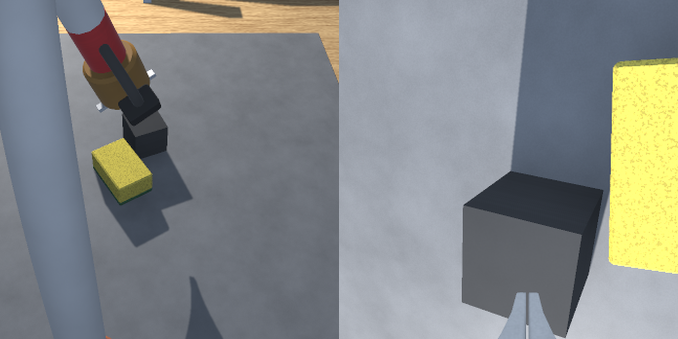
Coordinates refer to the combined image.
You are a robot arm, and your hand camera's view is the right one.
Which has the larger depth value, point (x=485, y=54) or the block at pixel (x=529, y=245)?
Point (x=485, y=54) is the more distant one.

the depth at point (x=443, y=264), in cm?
24.9 centimetres or so.

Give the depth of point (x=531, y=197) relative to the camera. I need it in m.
0.171 metres, roughly.

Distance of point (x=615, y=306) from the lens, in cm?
Depth: 20.3 centimetres.

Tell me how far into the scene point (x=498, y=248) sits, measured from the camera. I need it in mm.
157 millimetres from the camera.

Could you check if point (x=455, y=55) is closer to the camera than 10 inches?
Yes.

